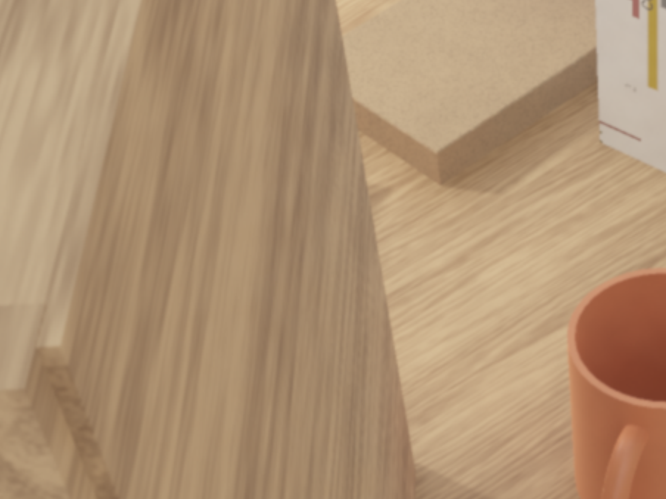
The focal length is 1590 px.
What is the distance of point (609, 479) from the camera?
0.62m

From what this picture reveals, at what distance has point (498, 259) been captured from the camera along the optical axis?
815 mm

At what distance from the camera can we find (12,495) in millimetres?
229

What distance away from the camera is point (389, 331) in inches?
25.60

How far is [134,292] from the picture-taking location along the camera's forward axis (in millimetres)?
259

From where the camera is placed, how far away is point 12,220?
23.8cm

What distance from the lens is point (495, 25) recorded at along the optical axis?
91.5cm

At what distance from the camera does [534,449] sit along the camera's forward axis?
2.378 ft

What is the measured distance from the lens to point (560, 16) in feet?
2.99
